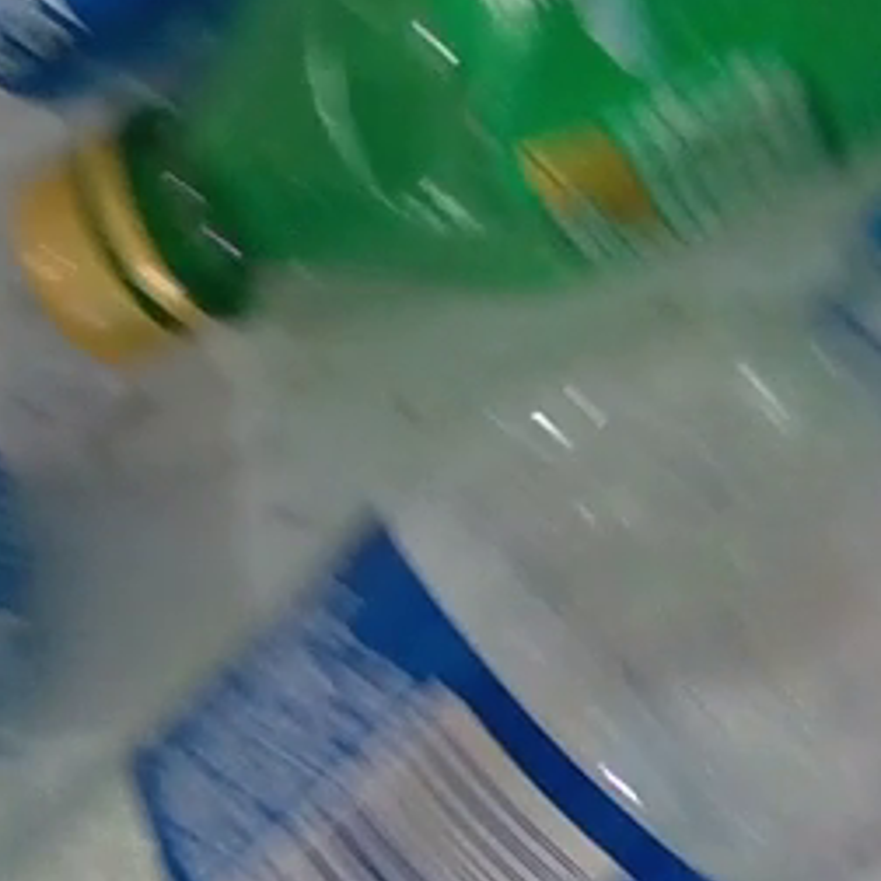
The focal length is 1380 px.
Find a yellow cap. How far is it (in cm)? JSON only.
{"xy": [96, 270], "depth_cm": 17.0}
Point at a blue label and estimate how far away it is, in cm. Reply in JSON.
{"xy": [400, 865], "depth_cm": 13.4}
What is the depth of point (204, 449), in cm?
21.1
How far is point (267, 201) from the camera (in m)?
0.16
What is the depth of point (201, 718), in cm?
15.1
